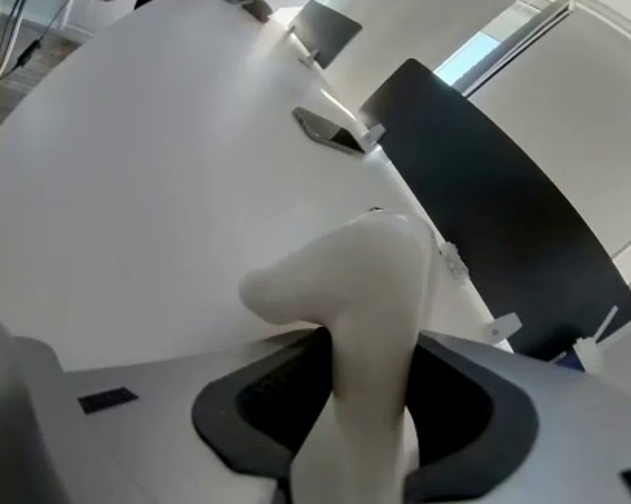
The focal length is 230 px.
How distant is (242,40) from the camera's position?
0.426 metres

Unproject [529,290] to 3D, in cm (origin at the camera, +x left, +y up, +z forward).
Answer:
(-36.8, -8.8, 30.7)

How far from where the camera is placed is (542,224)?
28.5 centimetres

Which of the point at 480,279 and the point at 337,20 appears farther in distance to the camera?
the point at 337,20

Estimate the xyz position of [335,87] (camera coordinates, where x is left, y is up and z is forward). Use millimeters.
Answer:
(-68, 816, 978)

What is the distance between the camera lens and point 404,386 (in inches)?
3.77

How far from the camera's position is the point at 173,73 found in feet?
0.681

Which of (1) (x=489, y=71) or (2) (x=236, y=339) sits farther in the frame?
(1) (x=489, y=71)

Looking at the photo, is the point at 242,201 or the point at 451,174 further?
the point at 451,174

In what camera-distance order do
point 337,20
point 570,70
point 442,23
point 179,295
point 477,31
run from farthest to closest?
point 337,20 > point 442,23 > point 477,31 > point 570,70 > point 179,295

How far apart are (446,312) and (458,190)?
266mm

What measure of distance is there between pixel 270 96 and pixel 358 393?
1.348 ft

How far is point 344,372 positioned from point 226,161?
188mm

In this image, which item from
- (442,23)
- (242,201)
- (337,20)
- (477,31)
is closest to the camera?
(242,201)

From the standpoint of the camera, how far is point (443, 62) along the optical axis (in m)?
0.585

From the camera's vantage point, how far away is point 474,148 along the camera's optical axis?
37.1 centimetres

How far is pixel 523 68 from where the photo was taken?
417mm

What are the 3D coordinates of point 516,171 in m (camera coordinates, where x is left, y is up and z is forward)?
(-0.369, 0.138, 0.312)

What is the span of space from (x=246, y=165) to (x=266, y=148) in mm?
51

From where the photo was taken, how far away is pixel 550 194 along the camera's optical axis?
0.882 feet

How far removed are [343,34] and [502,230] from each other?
0.970 metres

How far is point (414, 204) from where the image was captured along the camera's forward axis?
493mm

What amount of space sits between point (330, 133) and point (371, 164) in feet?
0.422
